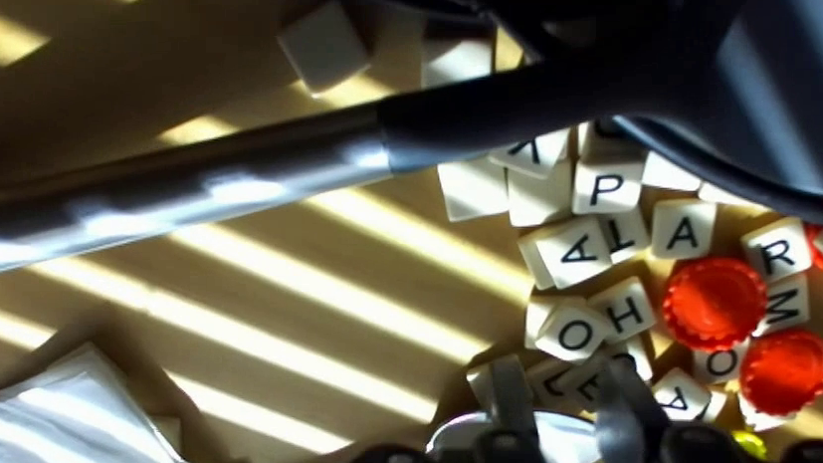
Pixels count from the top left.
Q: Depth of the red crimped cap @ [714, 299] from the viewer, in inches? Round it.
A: Measured from the camera, the red crimped cap @ [714, 299] is 9 in away.
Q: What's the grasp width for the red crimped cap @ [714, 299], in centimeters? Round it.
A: The real width of the red crimped cap @ [714, 299] is roughly 3 cm.
